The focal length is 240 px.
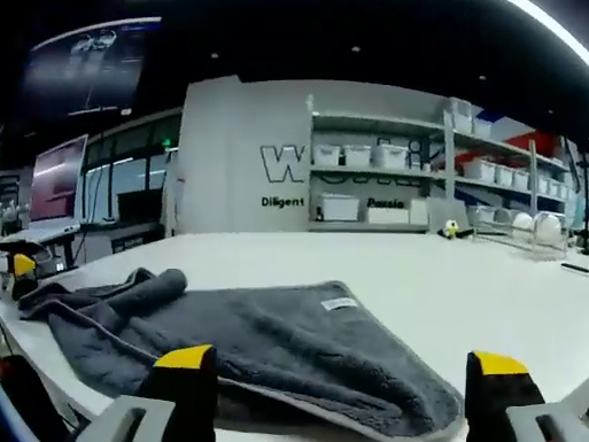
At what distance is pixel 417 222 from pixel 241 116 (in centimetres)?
249.8

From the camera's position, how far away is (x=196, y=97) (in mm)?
2804

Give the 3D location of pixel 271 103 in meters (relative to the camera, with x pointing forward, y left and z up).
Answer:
(2.893, 0.343, 1.514)

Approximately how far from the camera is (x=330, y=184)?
9.488 ft

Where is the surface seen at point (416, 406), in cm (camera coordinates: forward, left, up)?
(11.6, -7.9, -12.9)

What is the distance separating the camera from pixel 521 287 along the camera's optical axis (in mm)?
326

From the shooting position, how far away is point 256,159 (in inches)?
114.87

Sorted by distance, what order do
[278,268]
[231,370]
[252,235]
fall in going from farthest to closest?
[252,235] > [278,268] > [231,370]

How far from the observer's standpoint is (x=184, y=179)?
2865mm

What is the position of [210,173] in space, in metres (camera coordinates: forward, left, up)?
(2.871, 1.053, 0.590)

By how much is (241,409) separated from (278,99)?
10.674ft

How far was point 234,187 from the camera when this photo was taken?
2923mm

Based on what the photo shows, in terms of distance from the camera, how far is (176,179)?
8.676 feet

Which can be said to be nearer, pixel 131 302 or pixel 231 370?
pixel 231 370

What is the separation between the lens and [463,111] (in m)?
2.172

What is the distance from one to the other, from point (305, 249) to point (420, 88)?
326.9 centimetres

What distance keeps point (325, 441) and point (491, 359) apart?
0.405 ft

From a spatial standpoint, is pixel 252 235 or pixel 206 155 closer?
pixel 252 235

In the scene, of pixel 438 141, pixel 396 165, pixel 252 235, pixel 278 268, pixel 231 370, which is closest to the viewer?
pixel 231 370

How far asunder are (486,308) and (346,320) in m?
0.237

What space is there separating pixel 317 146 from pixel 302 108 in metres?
0.830

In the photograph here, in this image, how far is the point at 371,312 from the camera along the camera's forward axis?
0.323m

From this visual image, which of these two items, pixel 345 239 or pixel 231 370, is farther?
pixel 345 239
